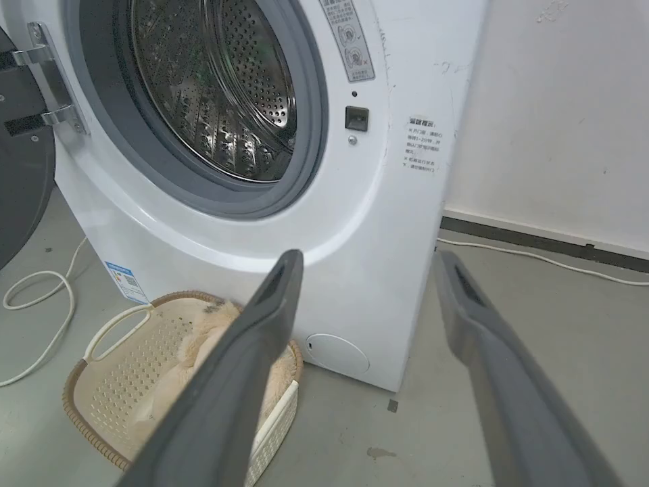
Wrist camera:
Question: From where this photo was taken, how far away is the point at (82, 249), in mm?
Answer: approximately 950 mm

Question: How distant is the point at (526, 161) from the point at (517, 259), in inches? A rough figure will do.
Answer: approximately 10 in

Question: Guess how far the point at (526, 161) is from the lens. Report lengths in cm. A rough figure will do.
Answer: approximately 74 cm

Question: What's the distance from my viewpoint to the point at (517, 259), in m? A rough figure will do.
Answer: approximately 0.84 m

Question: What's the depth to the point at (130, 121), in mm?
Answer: approximately 483 mm

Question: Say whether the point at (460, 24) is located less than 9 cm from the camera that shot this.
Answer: no

